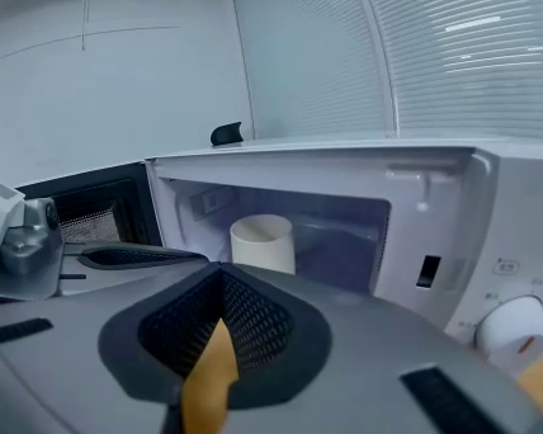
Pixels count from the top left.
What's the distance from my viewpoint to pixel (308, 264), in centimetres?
About 35.4 cm from the camera.
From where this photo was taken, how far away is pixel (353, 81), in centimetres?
Looks like 75.4 cm.
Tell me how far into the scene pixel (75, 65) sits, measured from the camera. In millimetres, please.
The depth is 718 mm.
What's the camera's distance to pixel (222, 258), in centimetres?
38.2 cm or so.
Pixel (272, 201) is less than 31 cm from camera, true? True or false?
False.
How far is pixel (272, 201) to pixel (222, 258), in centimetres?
Estimated: 20.4 cm.
